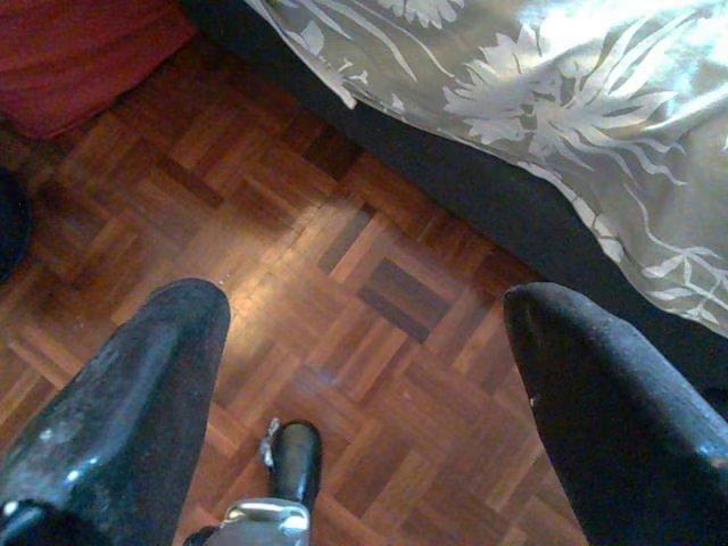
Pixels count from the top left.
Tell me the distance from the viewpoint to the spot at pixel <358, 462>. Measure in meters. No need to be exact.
approx. 0.67 meters
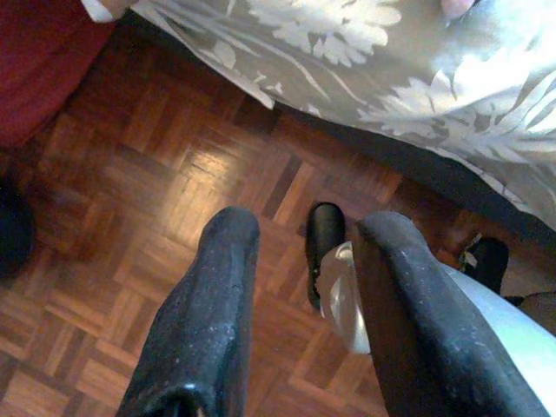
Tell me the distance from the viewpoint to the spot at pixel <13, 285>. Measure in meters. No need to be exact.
approx. 0.70 meters
